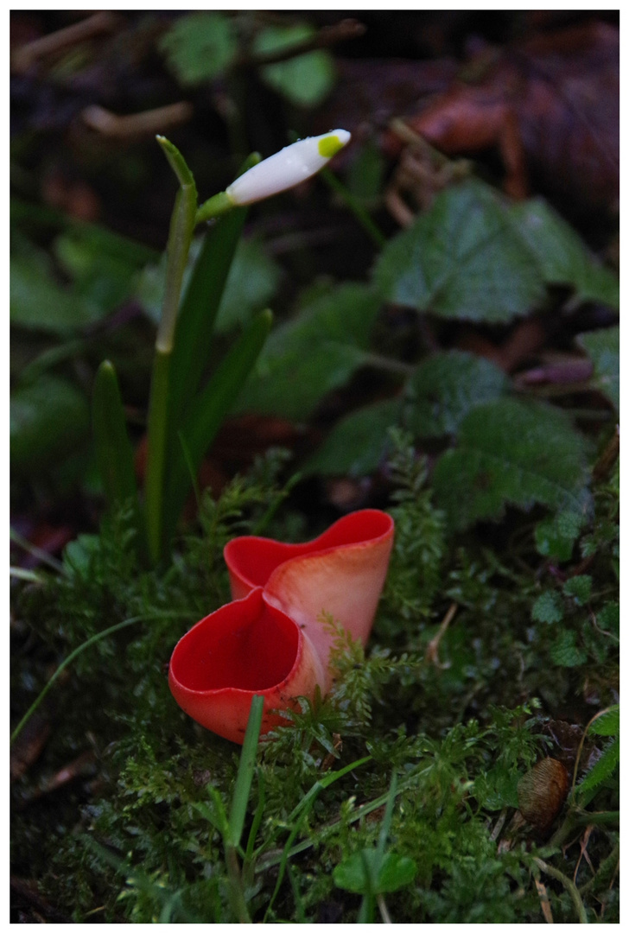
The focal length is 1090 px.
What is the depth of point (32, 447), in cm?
29.9
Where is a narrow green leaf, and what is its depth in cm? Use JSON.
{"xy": [202, 306], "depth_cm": 23.1}
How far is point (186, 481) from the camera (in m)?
0.24
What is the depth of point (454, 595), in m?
0.24
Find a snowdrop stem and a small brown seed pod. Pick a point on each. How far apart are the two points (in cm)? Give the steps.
Snowdrop stem: pixel (168, 341), depth ≈ 22.0 cm
Small brown seed pod: pixel (543, 792), depth ≈ 19.9 cm
Gap in the image plane ≈ 11.0 cm
Depth gap = 22.0 − 19.9 = 2.1 cm
Distance = √(gap in the image plane² + depth gap²) = √(11.0² + 2.1²) = 11.2 cm
